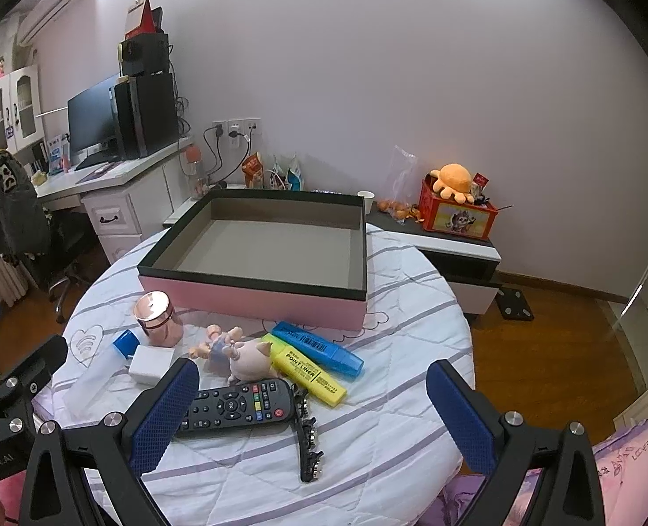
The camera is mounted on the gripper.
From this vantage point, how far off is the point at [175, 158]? About 41.6 in from the camera.
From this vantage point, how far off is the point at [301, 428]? About 7.7 in from the camera.
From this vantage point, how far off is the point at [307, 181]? About 50.0 in from the camera.
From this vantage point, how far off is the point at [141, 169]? About 32.6 in from the camera.
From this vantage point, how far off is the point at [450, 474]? About 6.7 in from the camera.
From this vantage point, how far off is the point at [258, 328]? About 11.5 in from the camera.
